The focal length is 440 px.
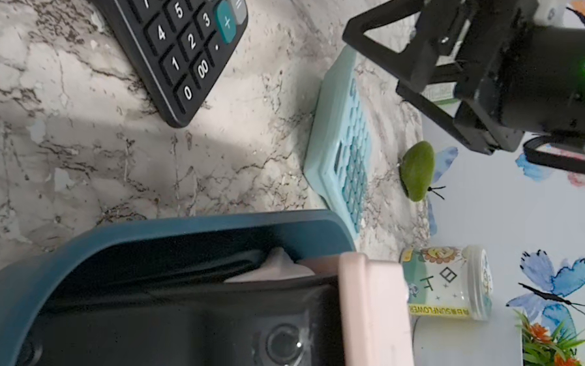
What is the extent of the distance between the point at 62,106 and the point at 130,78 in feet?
0.152

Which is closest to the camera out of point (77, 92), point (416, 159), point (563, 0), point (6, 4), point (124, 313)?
point (124, 313)

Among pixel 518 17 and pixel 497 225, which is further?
pixel 497 225

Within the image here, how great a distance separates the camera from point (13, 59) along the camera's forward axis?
0.160 metres

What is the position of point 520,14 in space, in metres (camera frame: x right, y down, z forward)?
(0.111, -0.080, 0.269)

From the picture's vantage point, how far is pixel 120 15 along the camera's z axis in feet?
0.637

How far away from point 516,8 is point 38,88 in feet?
0.787

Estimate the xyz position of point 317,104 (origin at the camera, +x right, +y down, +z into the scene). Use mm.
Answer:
(18, -65, 420)

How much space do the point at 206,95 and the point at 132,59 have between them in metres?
0.055

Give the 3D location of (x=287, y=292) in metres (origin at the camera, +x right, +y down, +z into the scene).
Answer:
(-0.003, 0.035, 0.153)

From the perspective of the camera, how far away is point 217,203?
0.909 feet

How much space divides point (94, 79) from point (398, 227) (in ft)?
1.592

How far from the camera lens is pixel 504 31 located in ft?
0.865

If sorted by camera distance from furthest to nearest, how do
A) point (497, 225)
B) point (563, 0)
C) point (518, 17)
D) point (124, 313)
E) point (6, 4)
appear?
point (497, 225)
point (563, 0)
point (518, 17)
point (6, 4)
point (124, 313)

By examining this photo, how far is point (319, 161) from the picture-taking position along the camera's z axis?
38.2 cm

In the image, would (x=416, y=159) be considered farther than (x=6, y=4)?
Yes

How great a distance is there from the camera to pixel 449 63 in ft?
0.901

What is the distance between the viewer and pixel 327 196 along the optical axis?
40.4 centimetres

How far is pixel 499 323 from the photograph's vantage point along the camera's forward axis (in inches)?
23.05

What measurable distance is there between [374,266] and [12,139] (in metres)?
0.150

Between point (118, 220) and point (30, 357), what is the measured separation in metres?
0.094

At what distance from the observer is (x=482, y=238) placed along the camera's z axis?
31.15 inches

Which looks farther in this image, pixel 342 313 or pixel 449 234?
pixel 449 234
